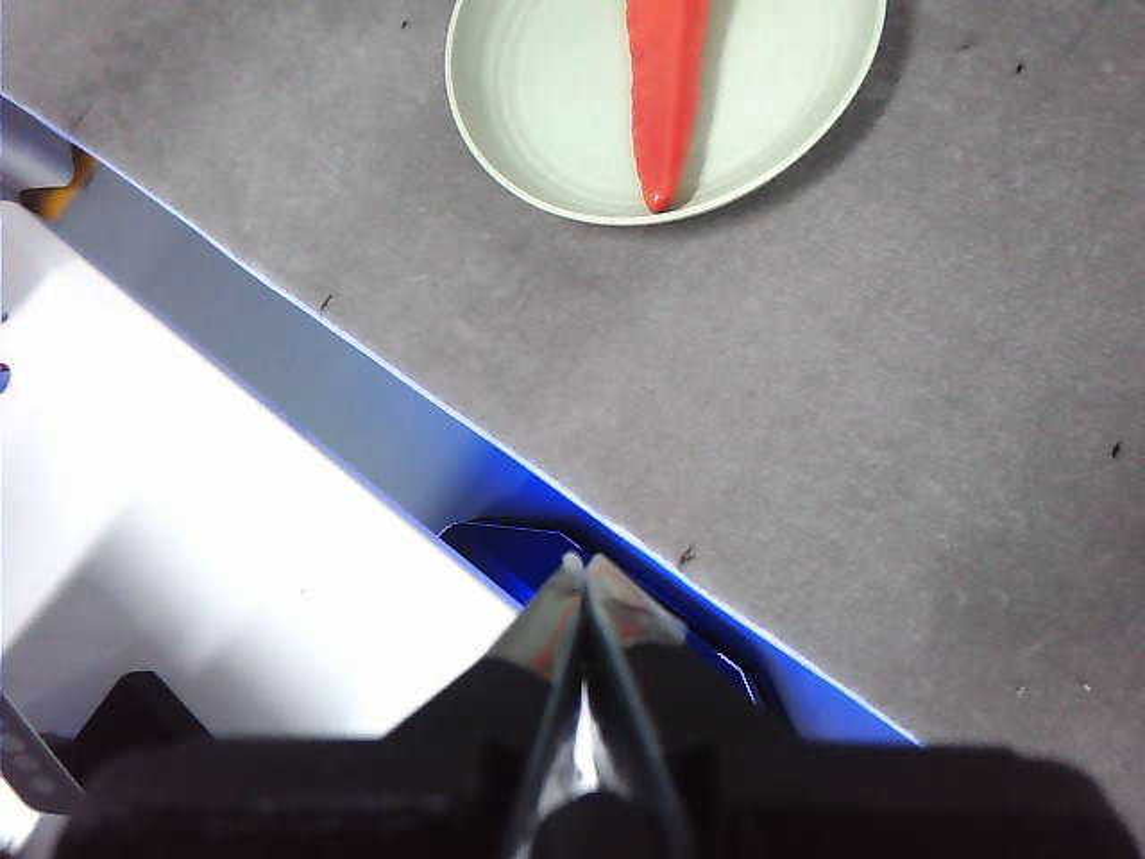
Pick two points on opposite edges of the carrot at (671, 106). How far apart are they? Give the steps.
Actual span ~ 3.0 cm
Opposite edges: (632, 106), (698, 106)
Span in the image = 698 - 632 = 66 px
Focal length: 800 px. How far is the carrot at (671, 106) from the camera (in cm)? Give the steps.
Distance = focal length * actual span / span in the image = 800 * 3.0 / 66 = 36.4 cm
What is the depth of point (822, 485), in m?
0.321
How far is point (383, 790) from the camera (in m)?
0.054
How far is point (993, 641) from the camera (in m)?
0.294
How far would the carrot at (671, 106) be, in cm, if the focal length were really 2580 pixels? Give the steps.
Distance = focal length * actual span / span in the image = 2580 * 3.0 / 66 = 117.3 cm
